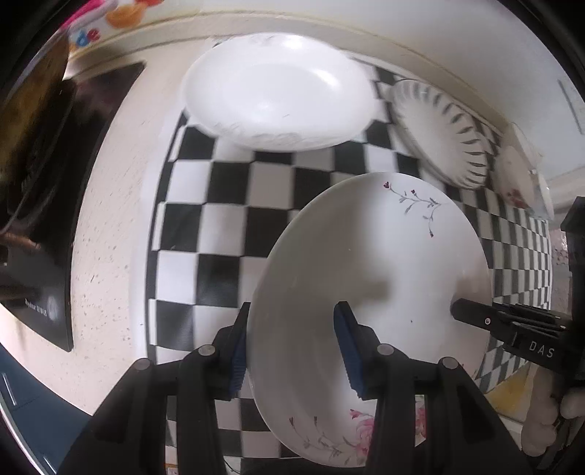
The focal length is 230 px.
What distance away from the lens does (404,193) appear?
153mm

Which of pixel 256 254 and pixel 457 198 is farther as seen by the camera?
pixel 457 198

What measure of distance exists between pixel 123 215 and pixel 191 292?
0.383 ft

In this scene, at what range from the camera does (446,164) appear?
27.2 cm

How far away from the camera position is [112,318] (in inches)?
6.86

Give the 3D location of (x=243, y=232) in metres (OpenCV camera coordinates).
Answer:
(-0.048, -0.012, 0.208)

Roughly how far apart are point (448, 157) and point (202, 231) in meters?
0.365

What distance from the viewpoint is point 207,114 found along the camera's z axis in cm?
20.6

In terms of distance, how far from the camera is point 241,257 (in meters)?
0.205

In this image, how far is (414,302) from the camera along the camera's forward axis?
0.165 meters

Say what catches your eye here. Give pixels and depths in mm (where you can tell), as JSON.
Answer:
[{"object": "black stovetop", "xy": [55, 205]}, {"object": "checkered mat", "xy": [227, 234], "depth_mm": 205}, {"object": "speckled counter", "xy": [110, 256], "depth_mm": 181}, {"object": "white floral plate", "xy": [380, 263], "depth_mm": 161}, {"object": "plain white plate", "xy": [278, 91], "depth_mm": 237}]

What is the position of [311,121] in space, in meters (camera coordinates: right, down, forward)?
(0.020, -0.146, 0.235)

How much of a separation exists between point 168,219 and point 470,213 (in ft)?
1.347

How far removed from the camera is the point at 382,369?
68 mm

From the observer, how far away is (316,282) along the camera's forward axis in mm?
141

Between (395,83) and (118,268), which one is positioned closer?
(118,268)

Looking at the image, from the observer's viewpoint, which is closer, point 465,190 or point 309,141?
point 309,141

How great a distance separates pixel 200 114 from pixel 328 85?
0.567 ft
